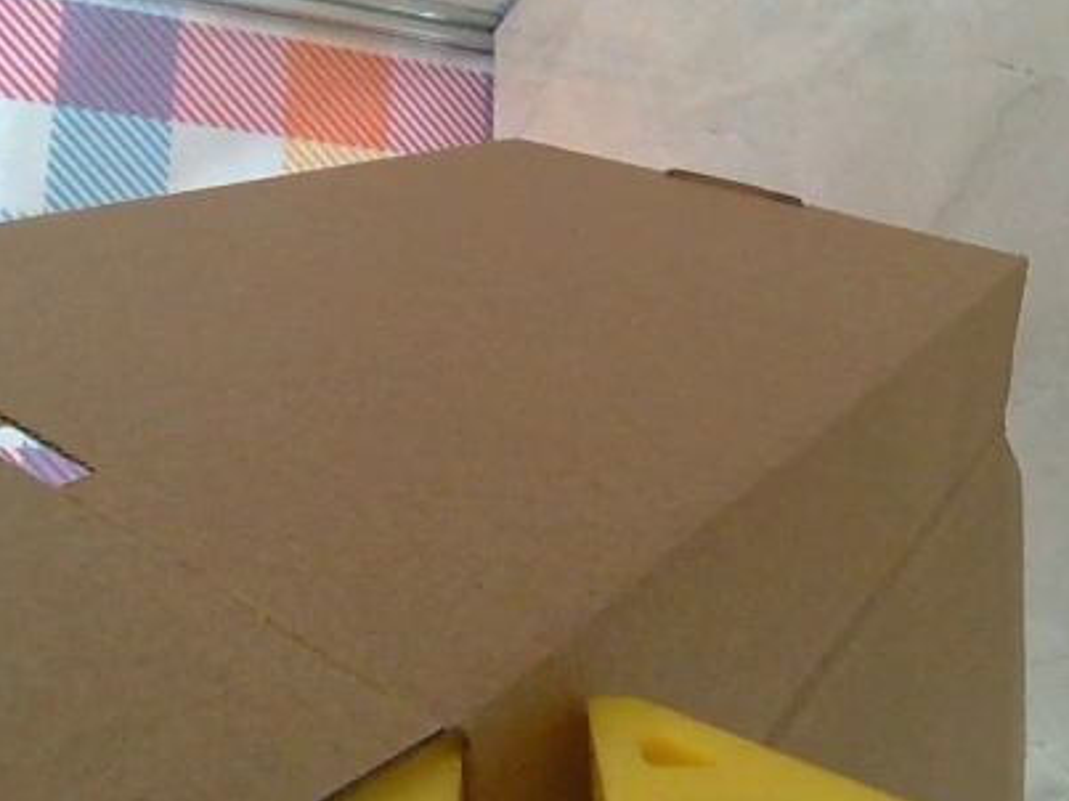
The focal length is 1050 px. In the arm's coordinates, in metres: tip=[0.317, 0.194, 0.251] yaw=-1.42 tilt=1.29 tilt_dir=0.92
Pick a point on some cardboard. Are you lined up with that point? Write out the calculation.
Cardboard: at (468, 441)
Spot straight below the gripper: (529, 751)
Offset right in the image ≈ -0.014 m
Offset up in the image ≈ 0.032 m
Image right, in the arm's axes = (cos(yaw), sin(yaw)) = (cos(-1.42), sin(-1.42)) = (0.150, -0.989)
Image up, in the arm's axes = (-sin(yaw), cos(yaw)) = (0.989, 0.150)
Move = offset right · image right + offset up · image up = -0.014 · (0.150, -0.989) + 0.032 · (0.989, 0.150) = (0.030, 0.019) m
Goal = tip + move = (0.317, 0.194) + (0.030, 0.019) = (0.347, 0.213) m
Length of the move = √(0.030² + 0.019²) = 0.036 m
Lined up (within 0.02 m)? 0.036 ≥ 0.02, so no
